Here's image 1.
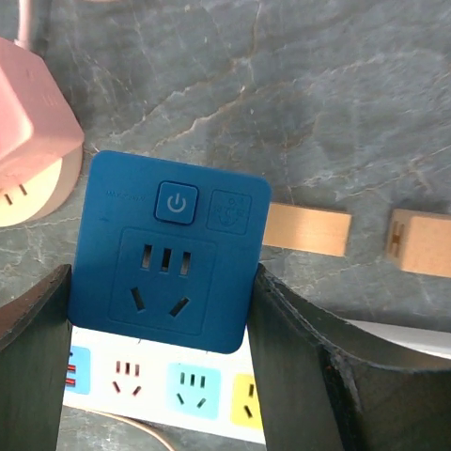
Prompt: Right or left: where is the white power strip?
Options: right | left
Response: left

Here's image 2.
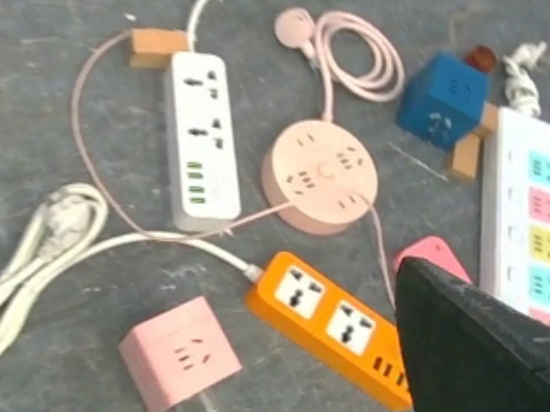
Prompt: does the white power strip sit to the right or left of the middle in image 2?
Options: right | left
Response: right

